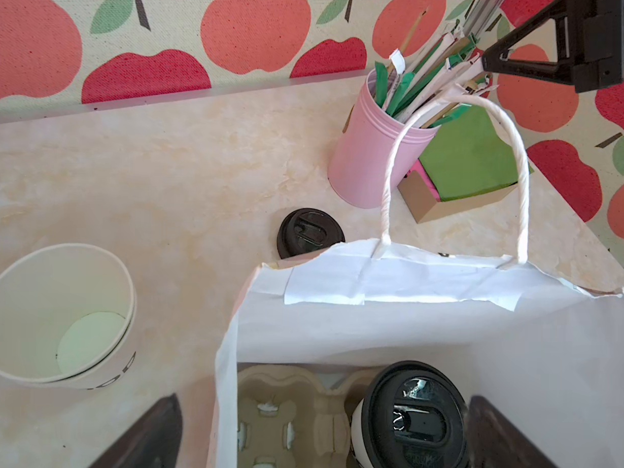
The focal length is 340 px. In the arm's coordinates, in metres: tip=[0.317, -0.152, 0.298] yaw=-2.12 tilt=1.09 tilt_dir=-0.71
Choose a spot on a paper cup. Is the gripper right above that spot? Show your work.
Paper cup: pixel (57, 309)
Spot straight below the gripper: (238, 449)
Offset right in the picture ≈ -0.166 m
Offset up in the picture ≈ 0.091 m
Picture right, in the arm's axes = (cos(yaw), sin(yaw)) = (cos(-2.12), sin(-2.12)) = (-0.522, -0.853)
Picture up, in the arm's axes = (-sin(yaw), cos(yaw)) = (0.853, -0.522)
Move = offset right × picture right + offset up × picture up = -0.166 × (-0.522, -0.853) + 0.091 × (0.853, -0.522) = (0.164, 0.094) m
Goal = tip + move = (0.317, -0.152) + (0.164, 0.094) = (0.481, -0.058) m
Length of the move = √(0.164² + 0.094²) = 0.189 m
Lined up (within 0.02 m)? 0.189 ≥ 0.02, so no
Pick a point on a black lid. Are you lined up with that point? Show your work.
Black lid: pixel (311, 231)
Spot straight below the gripper: (238, 449)
Offset right in the picture ≈ 0.062 m
Offset up in the picture ≈ 0.221 m
Picture right, in the arm's axes = (cos(yaw), sin(yaw)) = (cos(-2.12), sin(-2.12)) = (-0.522, -0.853)
Picture up, in the arm's axes = (-sin(yaw), cos(yaw)) = (0.853, -0.522)
Move = offset right × picture right + offset up × picture up = 0.062 × (-0.522, -0.853) + 0.221 × (0.853, -0.522) = (0.156, -0.168) m
Goal = tip + move = (0.317, -0.152) + (0.156, -0.168) = (0.473, -0.320) m
Length of the move = √(0.156² + (-0.168)²) = 0.229 m
Lined up (within 0.02 m)? 0.229 ≥ 0.02, so no
